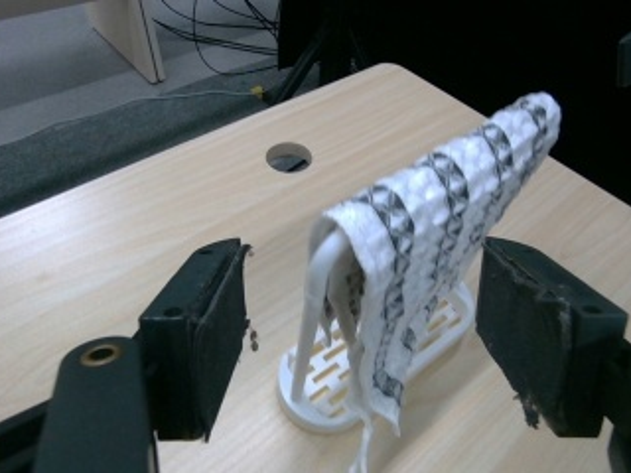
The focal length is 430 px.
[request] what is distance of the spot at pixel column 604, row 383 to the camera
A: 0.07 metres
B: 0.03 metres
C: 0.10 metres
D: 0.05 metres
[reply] A
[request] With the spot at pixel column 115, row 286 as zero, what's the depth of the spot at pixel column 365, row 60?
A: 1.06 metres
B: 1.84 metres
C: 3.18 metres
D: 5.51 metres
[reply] A
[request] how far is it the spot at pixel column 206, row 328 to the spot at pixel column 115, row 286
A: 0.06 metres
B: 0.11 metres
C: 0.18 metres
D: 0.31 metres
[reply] D
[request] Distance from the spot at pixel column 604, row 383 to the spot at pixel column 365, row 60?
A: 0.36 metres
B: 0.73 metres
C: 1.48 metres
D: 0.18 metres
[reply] C
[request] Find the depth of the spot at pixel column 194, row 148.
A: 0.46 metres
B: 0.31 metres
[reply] A
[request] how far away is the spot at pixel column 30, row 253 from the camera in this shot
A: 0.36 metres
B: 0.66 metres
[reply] A
